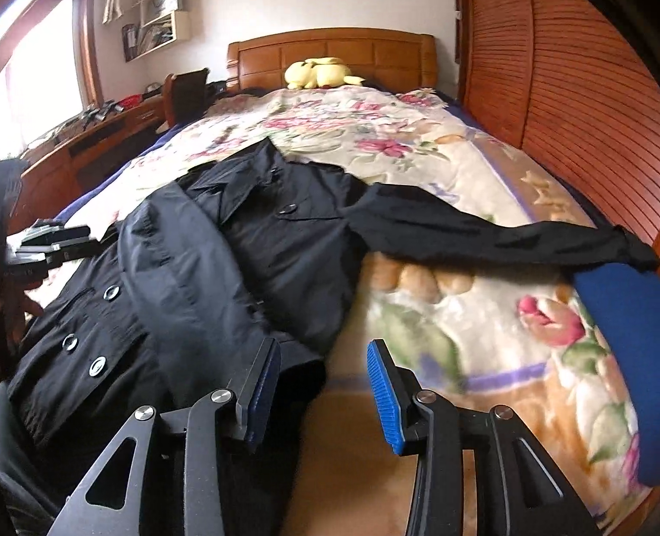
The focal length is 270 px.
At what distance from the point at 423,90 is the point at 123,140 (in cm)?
185.3

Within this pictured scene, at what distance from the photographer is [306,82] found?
1.318 m

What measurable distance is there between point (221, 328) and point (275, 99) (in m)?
1.489

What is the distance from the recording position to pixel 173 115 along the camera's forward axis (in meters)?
1.013

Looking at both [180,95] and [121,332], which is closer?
[121,332]

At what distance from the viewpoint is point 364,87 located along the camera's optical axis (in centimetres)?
128.8

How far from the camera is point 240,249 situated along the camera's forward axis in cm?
32.4

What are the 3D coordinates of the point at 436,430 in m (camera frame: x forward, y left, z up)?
(0.060, -0.030, -0.045)

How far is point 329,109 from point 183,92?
0.781 meters

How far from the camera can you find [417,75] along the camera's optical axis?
1.413 m

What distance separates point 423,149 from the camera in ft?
2.240

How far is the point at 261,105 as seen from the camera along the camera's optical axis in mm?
1284

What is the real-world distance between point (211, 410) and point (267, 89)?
1.938 m

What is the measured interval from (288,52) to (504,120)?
1.435m

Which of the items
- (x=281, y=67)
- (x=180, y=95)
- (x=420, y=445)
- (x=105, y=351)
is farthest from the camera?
(x=281, y=67)

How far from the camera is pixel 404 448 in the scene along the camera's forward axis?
0.207ft

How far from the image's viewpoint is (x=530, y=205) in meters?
0.444

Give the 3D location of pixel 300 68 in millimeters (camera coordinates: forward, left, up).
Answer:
(1279, 170, 1218)

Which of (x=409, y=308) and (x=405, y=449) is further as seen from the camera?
(x=409, y=308)

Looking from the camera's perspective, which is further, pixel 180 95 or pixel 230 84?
pixel 230 84

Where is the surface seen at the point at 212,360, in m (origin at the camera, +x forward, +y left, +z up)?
(0.195, 0.096, -0.076)

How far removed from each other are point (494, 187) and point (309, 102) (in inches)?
43.42

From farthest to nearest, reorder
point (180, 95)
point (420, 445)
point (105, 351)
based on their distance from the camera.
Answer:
point (180, 95)
point (105, 351)
point (420, 445)
